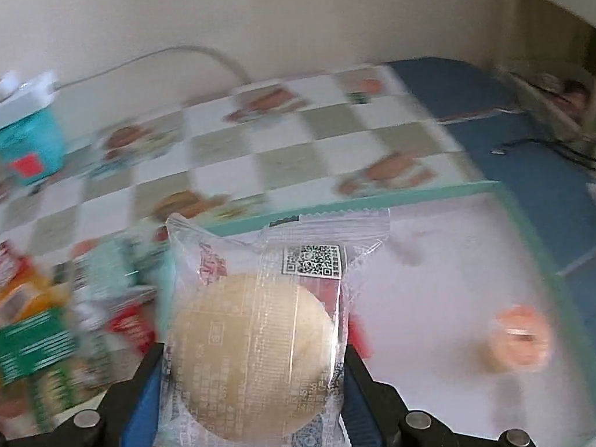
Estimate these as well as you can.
**With x increasing rightward in the image, would sorting the list [the round pale bun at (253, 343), the green packet at (21, 348)] by descending x leave it unchanged?**
yes

**Would moving the gripper rightward in the image take it from the round pale bun toward the green packet at (21, 348)?**
no

**With equal real widths, which would appear narrower in the image: the green packet at (21, 348) or the round pale bun?**
the green packet

**With view-space z negative in front of the camera, would the green packet at (21, 348) or the round pale bun have a z of smaller magnitude? Answer the green packet at (21, 348) or the round pale bun.**
the round pale bun

